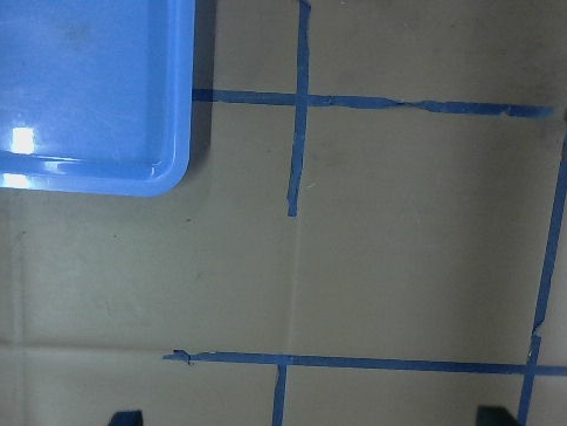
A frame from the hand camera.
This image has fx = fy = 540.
**Question:** camera to the point at (123, 300) distance pls
Reply in plain English.
**Answer:** Its depth is about 19 inches.

**Question:** Say the depth of the point at (388, 323). Reply in plain English.
**Answer:** Depth: 20 inches.

**Question:** i need the depth for the point at (555, 387)
Reply in plain English.
**Answer:** Somewhere near 21 inches.

**Question:** The point at (11, 50) — depth? Reply in plain English.
**Answer:** 18 inches, roughly.

**Question:** Estimate how far the point at (123, 300) lies from the point at (310, 67) in the physical scene. Reply in plain English.
**Answer:** Straight line: 10 inches.

**Question:** Depth estimate for the point at (437, 135), please. Reply in plain English.
**Answer:** 19 inches.

**Question:** If I'm looking through this camera, how far away is the point at (246, 204)? Reply in plain English.
**Answer:** Close to 19 inches.

**Question:** please estimate depth for the point at (310, 67)
Reply in plain English.
**Answer:** Approximately 18 inches.

